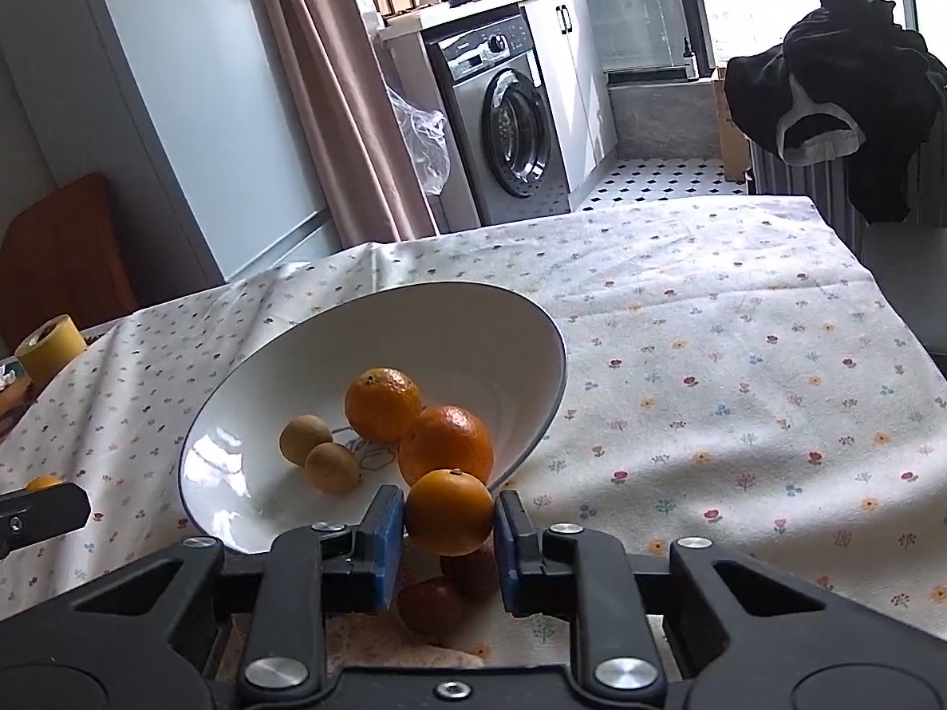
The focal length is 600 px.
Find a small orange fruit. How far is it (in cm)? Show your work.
Pixel: (380, 403)
Edge pixels: (359, 434), (402, 373)
Size in the image = sqrt((402 - 359)^2 + (434 - 373)^2) = 75 px
True size ≈ 3.8 cm
Depth = focal length * true size / size in the image = 600 * 3.8 / 75 = 30.4 cm
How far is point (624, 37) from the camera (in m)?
2.430
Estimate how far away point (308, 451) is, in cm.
29.7
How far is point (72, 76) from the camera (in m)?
0.913
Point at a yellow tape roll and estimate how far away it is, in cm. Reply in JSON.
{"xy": [57, 341], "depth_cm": 53.3}
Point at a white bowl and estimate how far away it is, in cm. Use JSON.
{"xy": [482, 349], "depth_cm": 32.8}
